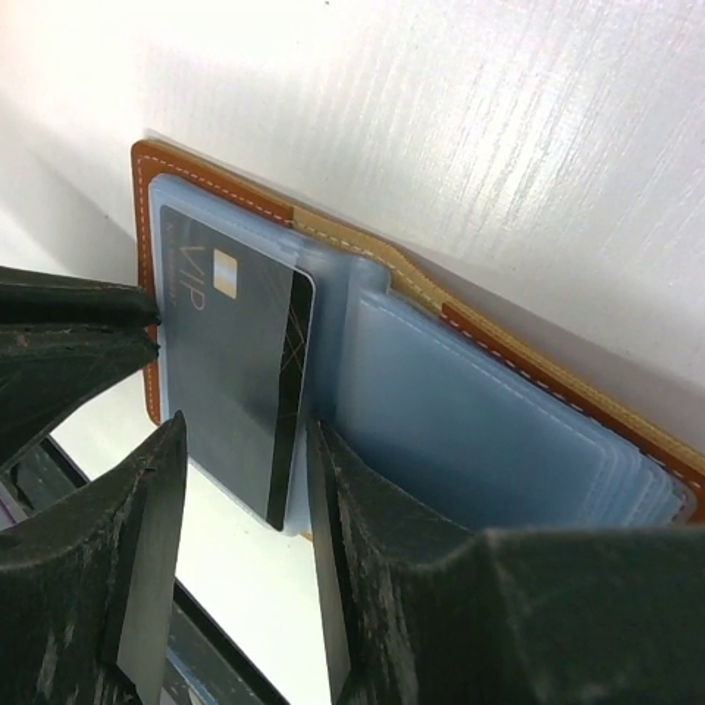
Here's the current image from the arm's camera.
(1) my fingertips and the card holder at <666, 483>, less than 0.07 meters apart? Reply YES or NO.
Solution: NO
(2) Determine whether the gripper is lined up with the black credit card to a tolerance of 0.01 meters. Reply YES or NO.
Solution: NO
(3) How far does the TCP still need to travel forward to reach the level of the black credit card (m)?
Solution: 0.021
